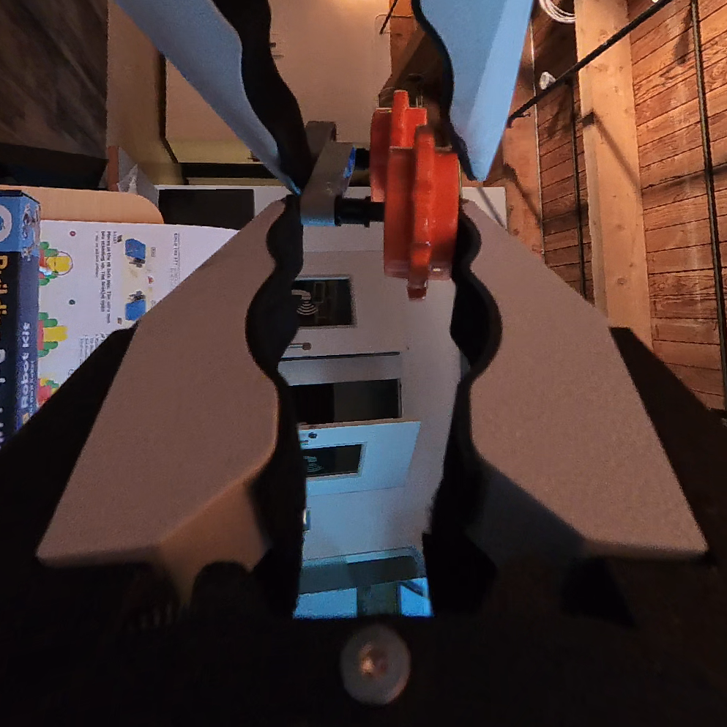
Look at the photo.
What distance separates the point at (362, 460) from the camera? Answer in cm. 489.2 centimetres
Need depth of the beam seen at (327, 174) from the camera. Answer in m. 0.133 metres
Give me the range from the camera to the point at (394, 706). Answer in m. 0.054 metres
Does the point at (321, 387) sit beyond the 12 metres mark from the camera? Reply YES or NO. NO
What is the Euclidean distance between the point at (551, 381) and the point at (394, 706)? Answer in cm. 4.6 centimetres
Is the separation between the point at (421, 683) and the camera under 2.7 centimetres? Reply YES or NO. NO
